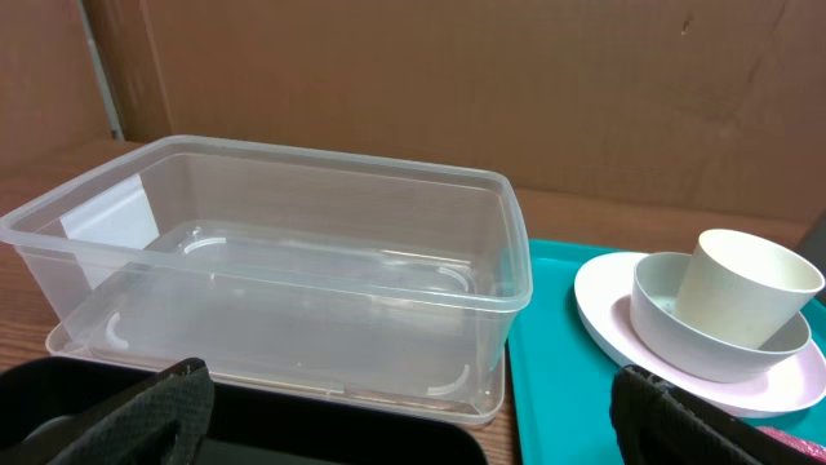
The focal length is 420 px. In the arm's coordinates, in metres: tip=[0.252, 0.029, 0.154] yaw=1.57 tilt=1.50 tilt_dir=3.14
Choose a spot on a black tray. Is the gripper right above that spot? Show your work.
Black tray: at (323, 433)
Where the gripper would land: below the picture
Gap right in the picture ≈ -0.037 m
Gap up in the picture ≈ 0.081 m
Picture right, in the arm's axes = (cos(yaw), sin(yaw)) = (cos(1.57), sin(1.57)) = (0.001, 1.000)
Picture up, in the arm's axes = (-sin(yaw), cos(yaw)) = (-1.000, 0.001)
Move = gap right × picture right + gap up × picture up = -0.037 × (0.001, 1.000) + 0.081 × (-1.000, 0.001) = (-0.081, -0.037) m
Goal = tip + move = (0.252, 0.029) + (-0.081, -0.037) = (0.171, -0.008) m
Distance to move = √((-0.081)² + (-0.037)²) = 0.089 m
Lined up (within 0.02 m)? 0.089 ≥ 0.02, so no
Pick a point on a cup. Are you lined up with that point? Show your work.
Cup: at (742, 286)
Where the gripper would land: below the picture
Gap right in the picture ≈ 0.231 m
Gap up in the picture ≈ 0.161 m
Picture right, in the arm's axes = (cos(yaw), sin(yaw)) = (cos(1.57), sin(1.57)) = (0.001, 1.000)
Picture up, in the arm's axes = (-sin(yaw), cos(yaw)) = (-1.000, 0.001)
Move = gap right × picture right + gap up × picture up = 0.231 × (0.001, 1.000) + 0.161 × (-1.000, 0.001) = (-0.161, 0.231) m
Goal = tip + move = (0.252, 0.029) + (-0.161, 0.231) = (0.091, 0.260) m
Distance to move = √((-0.161)² + 0.231²) = 0.282 m
Lined up (within 0.02 m)? 0.282 ≥ 0.02, so no
